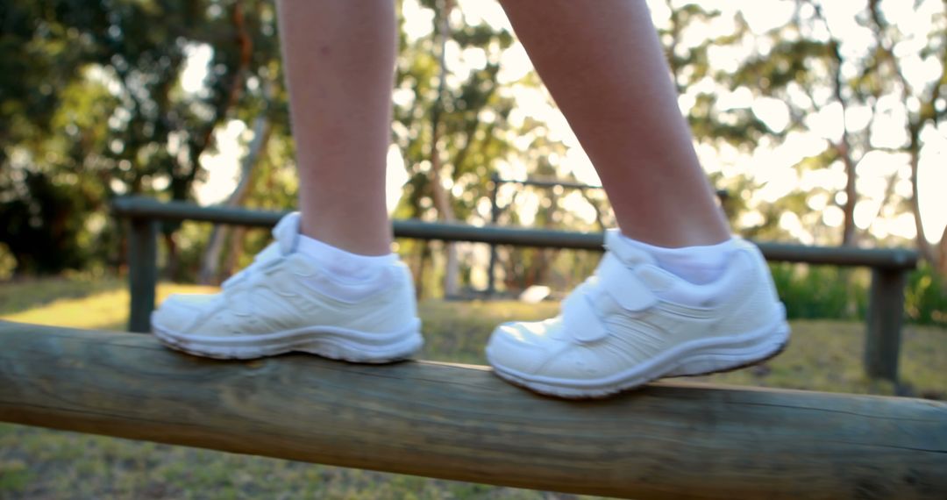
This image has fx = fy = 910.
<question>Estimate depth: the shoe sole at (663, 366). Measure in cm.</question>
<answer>71.4 centimeters.</answer>
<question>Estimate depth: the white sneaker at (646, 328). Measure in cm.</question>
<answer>71.1 centimeters.</answer>
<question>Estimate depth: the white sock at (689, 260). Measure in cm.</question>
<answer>70.8 centimeters.</answer>
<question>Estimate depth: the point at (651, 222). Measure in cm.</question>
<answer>71.0 centimeters.</answer>
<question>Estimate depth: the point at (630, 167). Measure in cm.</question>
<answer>70.2 centimeters.</answer>
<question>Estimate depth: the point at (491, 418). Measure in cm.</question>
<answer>73.1 centimeters.</answer>
